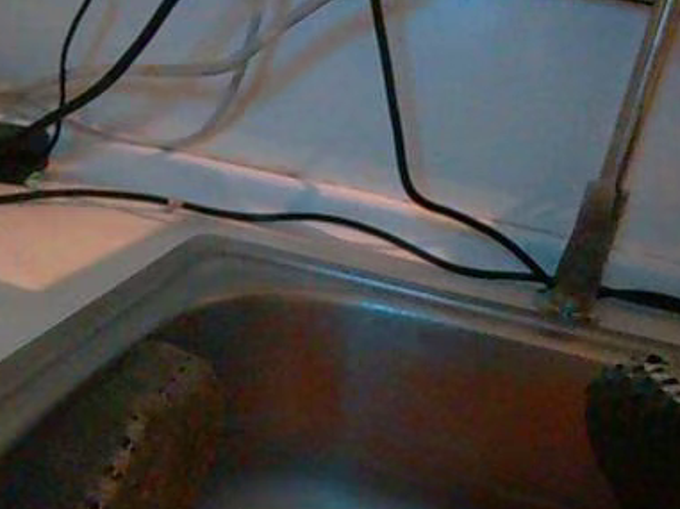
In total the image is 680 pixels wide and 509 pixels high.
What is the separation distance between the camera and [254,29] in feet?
1.627

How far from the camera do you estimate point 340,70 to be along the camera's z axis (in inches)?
19.70

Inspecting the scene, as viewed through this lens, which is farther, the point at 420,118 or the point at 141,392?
the point at 420,118

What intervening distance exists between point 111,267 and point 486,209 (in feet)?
0.840

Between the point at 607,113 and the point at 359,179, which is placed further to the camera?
the point at 359,179

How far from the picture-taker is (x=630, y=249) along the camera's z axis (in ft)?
1.672

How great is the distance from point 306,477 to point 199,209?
0.212 metres

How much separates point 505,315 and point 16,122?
15.65 inches

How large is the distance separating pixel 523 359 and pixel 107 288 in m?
0.252

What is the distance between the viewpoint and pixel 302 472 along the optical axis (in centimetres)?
46.7

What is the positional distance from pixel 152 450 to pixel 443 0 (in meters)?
0.442

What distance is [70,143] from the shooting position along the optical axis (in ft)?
1.845

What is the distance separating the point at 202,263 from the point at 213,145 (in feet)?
0.408

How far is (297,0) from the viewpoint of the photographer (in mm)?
485

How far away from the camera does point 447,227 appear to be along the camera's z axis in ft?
1.689

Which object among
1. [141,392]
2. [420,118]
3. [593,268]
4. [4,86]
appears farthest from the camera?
[4,86]

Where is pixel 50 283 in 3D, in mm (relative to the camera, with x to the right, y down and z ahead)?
(-162, 16, 404)

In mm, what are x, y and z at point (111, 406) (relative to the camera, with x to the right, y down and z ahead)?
(-25, 16, 77)

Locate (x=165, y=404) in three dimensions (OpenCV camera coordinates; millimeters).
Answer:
(-19, 17, 79)

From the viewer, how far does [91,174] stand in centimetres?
56.2

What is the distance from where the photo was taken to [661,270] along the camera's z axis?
0.505 m

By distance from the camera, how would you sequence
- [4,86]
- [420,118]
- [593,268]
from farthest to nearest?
[4,86], [420,118], [593,268]

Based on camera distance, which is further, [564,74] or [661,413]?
[564,74]
